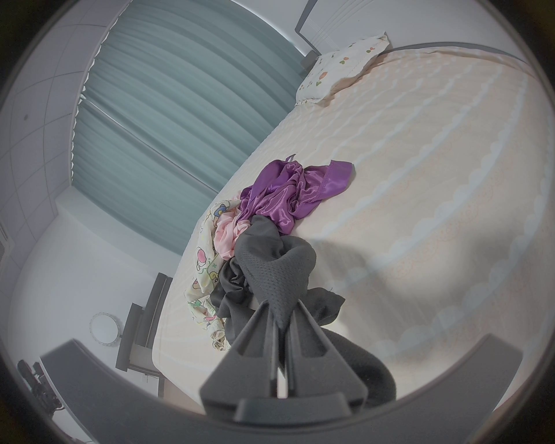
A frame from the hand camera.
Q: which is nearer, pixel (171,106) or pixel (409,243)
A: Pixel (409,243).
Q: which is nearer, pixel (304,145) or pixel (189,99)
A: Pixel (304,145).
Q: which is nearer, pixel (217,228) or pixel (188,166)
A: Pixel (217,228).
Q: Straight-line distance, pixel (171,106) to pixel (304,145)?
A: About 158.7 cm.
